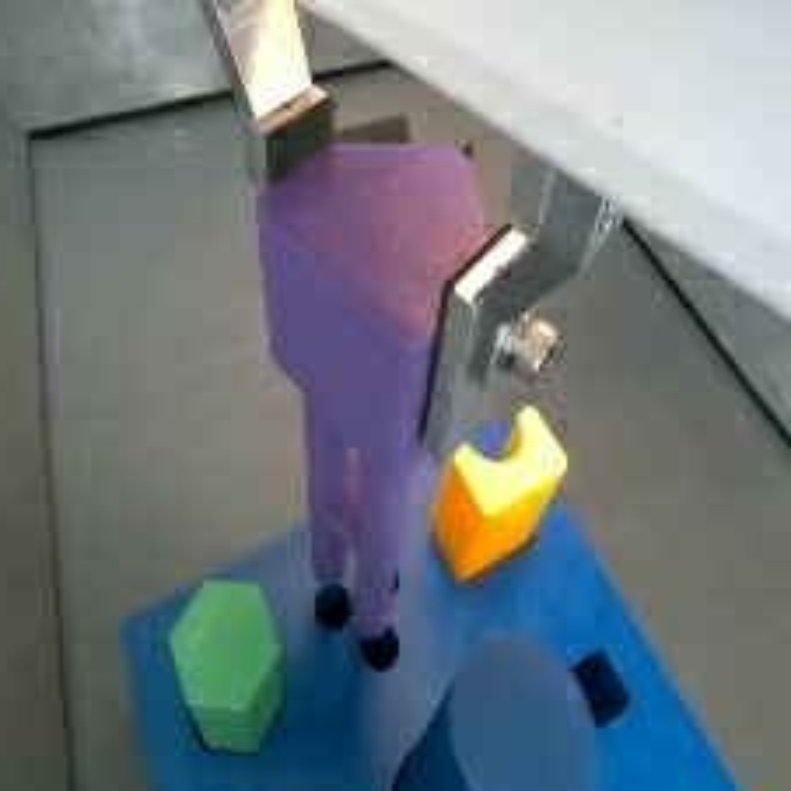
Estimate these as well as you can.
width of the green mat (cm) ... No green mat in view
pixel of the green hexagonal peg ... (x=229, y=659)
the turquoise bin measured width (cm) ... No turquoise bin in view
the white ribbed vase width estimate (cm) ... Not in this picture
